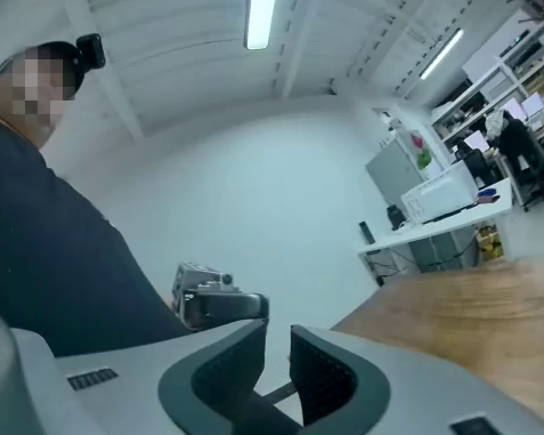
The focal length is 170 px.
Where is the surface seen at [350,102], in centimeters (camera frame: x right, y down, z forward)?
(107.6, -165.4, 210.9)

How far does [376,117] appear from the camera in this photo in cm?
187.6

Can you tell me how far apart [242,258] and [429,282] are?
3.823ft

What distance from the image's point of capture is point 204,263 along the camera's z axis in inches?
49.27

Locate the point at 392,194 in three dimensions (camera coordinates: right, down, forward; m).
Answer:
(1.255, -0.268, 1.581)

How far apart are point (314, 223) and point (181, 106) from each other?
6.158 feet

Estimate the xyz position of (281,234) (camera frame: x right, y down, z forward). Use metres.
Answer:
(0.074, 0.139, 1.403)

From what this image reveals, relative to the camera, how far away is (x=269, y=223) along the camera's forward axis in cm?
142.6

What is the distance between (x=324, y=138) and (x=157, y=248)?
199.0 centimetres

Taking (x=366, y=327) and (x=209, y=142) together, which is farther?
(x=209, y=142)

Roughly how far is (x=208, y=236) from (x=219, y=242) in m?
0.10

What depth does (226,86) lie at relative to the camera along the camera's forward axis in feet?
5.62

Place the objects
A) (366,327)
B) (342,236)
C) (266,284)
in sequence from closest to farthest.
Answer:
(366,327) < (266,284) < (342,236)

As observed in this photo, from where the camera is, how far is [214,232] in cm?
134.4

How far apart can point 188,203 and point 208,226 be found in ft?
0.90

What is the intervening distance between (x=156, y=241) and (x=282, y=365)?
1.42 m

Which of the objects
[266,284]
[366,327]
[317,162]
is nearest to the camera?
[366,327]

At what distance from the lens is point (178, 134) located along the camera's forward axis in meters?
1.65

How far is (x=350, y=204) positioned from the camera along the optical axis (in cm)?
159.8

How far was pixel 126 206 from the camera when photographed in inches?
51.95

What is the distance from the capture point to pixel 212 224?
136.3 cm

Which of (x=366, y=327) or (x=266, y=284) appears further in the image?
(x=266, y=284)

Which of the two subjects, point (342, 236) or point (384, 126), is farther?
point (384, 126)
